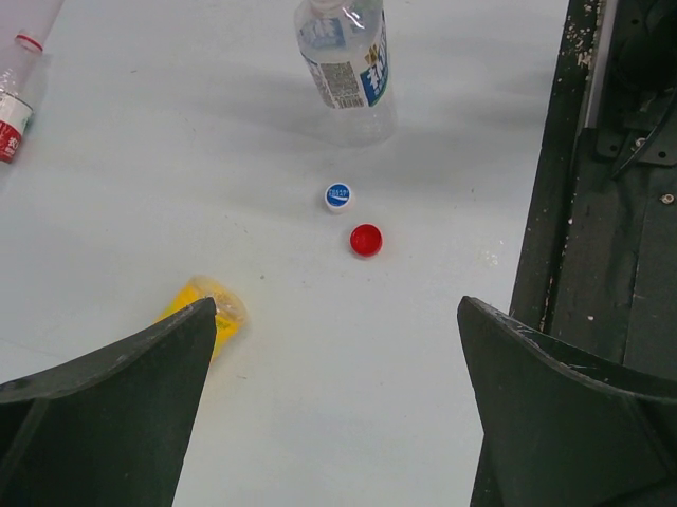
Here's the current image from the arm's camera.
Sweeping a vertical line from the image's left edge toward its right, would it reach the red cap located at (365, 238) before the yellow bottle located at (231, 312)? Answer: no
From the camera's viewpoint, would 'go right of the red cap located at (365, 238)' be a good hint for finding the yellow bottle located at (231, 312)? Answer: no
